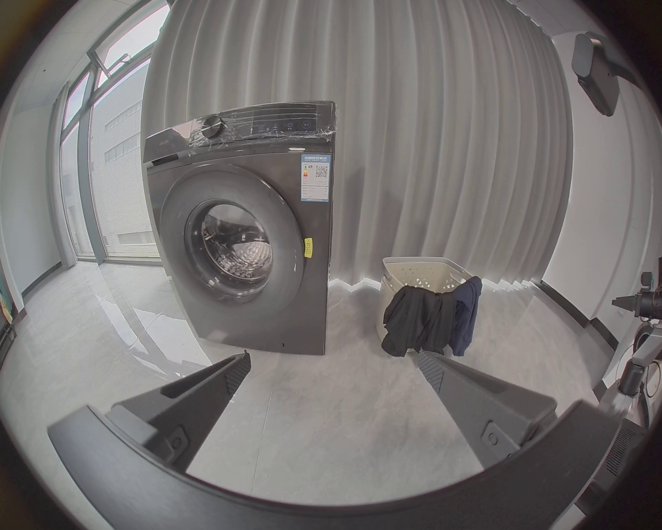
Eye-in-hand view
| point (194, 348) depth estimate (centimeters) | 65.1 |
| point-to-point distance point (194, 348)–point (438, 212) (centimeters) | 148.8 |
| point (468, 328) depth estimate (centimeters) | 57.6 |
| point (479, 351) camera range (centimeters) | 67.7 |
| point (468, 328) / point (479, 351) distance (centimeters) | 28.6 |
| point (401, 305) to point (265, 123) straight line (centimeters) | 62.7 |
